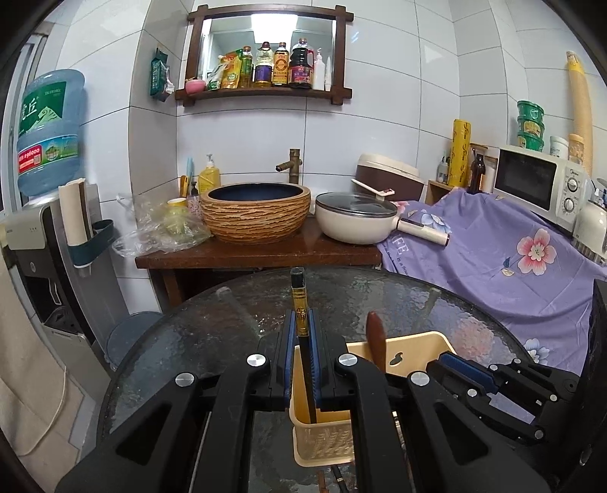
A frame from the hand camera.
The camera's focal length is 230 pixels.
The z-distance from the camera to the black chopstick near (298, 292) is 5 in.
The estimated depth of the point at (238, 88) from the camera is 29 in.
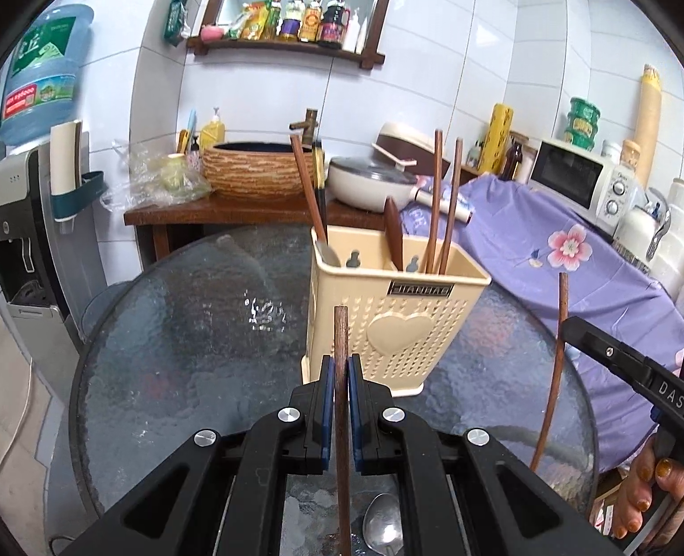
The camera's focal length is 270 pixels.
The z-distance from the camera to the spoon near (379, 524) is 6 in.
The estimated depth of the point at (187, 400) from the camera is 9 in.
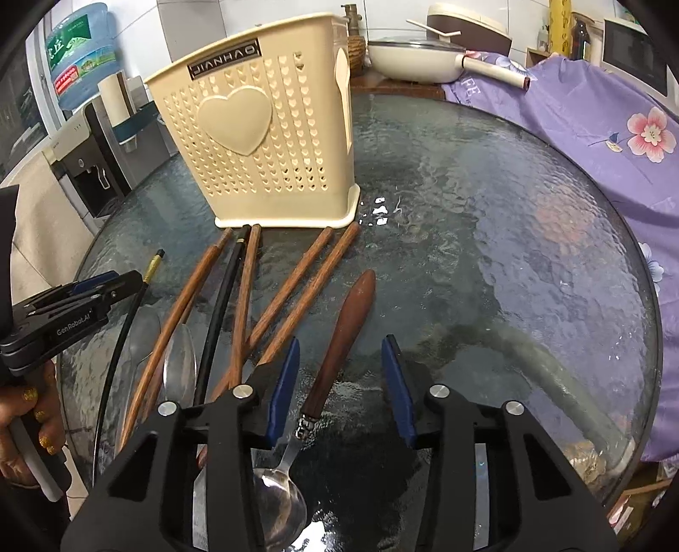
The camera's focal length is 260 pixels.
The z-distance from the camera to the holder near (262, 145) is 6 in.
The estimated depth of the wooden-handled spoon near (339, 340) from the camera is 5 in.
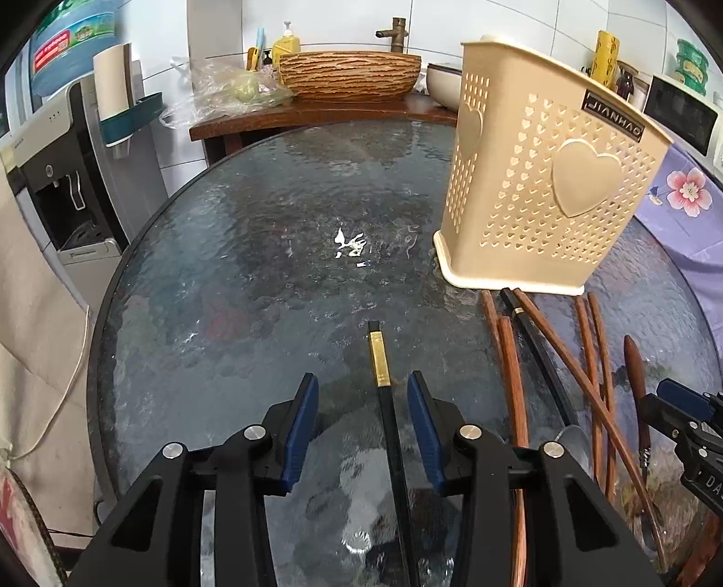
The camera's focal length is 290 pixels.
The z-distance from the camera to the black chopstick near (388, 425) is 5 in.
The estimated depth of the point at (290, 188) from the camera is 11 in.
